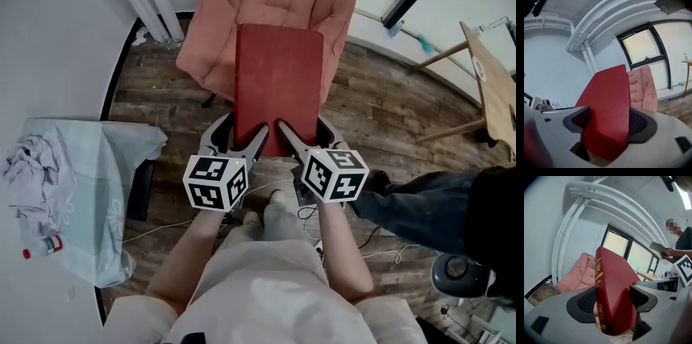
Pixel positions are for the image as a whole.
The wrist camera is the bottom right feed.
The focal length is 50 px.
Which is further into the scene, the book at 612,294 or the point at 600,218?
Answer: The point at 600,218
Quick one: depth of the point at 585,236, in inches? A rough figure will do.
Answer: 37 inches
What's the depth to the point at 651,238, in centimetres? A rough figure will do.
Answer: 130 centimetres
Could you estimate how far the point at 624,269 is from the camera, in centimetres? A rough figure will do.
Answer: 15 centimetres
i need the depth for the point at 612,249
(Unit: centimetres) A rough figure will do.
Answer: 147 centimetres
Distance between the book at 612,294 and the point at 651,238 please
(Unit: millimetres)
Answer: 2103 millimetres
